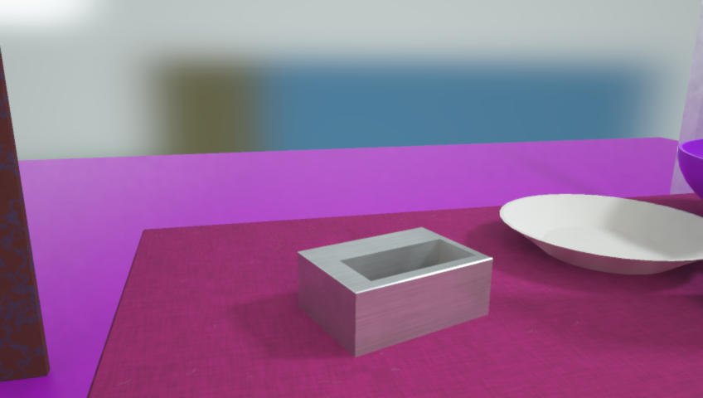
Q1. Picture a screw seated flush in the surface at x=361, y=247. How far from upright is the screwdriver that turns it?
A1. 0°

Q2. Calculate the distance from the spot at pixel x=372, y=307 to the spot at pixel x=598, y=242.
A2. 258 mm

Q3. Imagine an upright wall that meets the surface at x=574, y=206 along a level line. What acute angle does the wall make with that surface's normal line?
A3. 34°

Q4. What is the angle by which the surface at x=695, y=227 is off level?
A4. 34°

